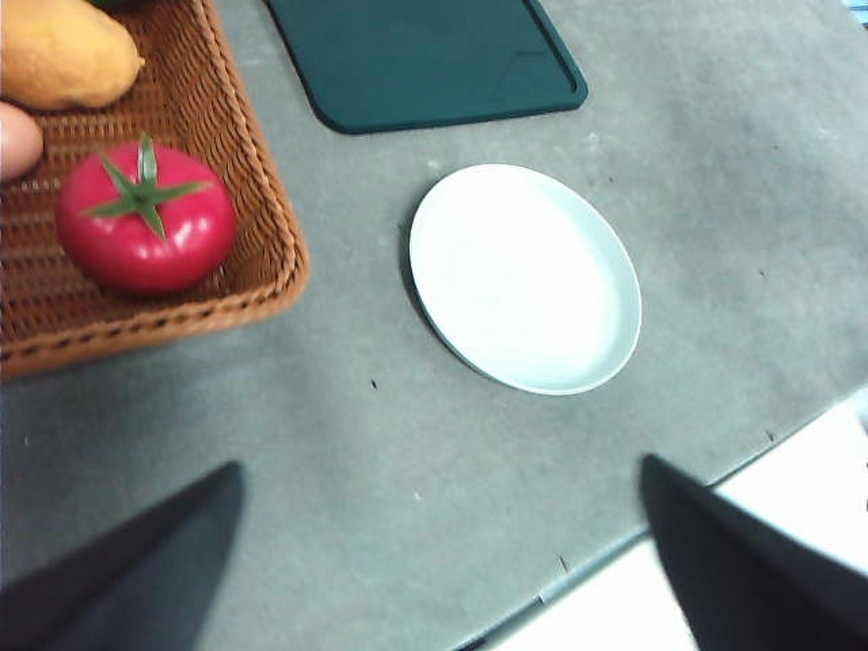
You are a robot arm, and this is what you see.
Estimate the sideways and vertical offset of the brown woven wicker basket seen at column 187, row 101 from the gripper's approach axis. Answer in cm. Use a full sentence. The alignment correction needed for the brown woven wicker basket seen at column 187, row 101 in the end effector's frame is 16.1cm to the left and 6.7cm up.
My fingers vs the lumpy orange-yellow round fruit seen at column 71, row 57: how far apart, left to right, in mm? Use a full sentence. The side offset from the fingertips to the lumpy orange-yellow round fruit seen at column 71, row 57 works out to 202mm to the left.
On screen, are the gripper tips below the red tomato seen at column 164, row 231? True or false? True.
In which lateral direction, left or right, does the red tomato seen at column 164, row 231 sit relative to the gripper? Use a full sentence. To center on the red tomato seen at column 164, row 231, the arm must translate left.
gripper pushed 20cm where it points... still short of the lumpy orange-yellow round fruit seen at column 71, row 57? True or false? True.
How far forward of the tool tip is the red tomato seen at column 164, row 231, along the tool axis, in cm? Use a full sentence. Moving straight along its axis, the tool tip reaches the level of the red tomato seen at column 164, row 231 after 18.7cm.
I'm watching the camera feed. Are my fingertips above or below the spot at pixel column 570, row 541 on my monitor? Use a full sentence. In the frame, the fingertips are above the spot at pixel column 570, row 541.
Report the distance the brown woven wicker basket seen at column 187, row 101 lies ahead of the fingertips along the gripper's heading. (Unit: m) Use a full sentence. Along the gripper's pointing direction, the brown woven wicker basket seen at column 187, row 101 lies ahead of the fingertips by 0.305m.
